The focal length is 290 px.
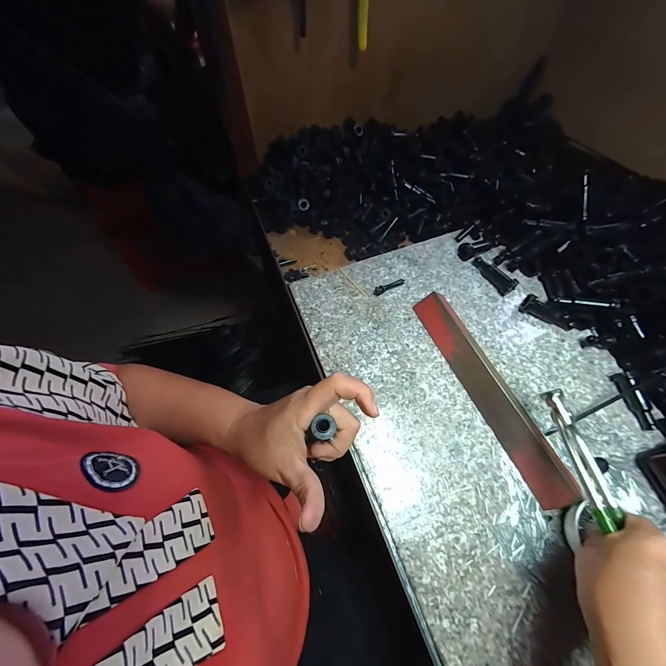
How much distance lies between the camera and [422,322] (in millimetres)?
394

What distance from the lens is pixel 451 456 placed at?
321mm

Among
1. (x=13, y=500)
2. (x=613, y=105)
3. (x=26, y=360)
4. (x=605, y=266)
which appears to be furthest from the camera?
(x=613, y=105)

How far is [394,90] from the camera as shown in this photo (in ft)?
1.737

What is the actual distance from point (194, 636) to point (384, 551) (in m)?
0.476

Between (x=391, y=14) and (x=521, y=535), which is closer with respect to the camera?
(x=521, y=535)

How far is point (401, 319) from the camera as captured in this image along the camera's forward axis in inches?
15.53

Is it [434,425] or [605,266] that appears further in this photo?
[605,266]

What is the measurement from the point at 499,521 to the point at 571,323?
27.0 cm

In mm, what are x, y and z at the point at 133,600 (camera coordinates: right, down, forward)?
(-115, 155, 169)

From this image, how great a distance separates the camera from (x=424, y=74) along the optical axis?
513mm

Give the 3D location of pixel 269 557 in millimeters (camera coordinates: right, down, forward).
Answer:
(-69, 242, 316)

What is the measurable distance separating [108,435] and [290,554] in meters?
0.267

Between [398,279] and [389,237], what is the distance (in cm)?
9.1

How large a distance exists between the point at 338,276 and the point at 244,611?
14.38 inches

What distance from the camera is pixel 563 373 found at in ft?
1.210

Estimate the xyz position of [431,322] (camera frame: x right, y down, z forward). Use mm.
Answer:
(131, -14, 386)

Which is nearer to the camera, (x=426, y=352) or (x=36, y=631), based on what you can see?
(x=36, y=631)

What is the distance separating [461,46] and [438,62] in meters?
0.038

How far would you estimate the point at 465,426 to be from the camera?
0.335m

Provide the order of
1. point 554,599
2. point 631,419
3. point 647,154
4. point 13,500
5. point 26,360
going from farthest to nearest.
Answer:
1. point 647,154
2. point 631,419
3. point 554,599
4. point 26,360
5. point 13,500

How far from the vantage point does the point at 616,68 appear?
54.1 cm

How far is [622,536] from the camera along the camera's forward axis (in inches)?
8.74
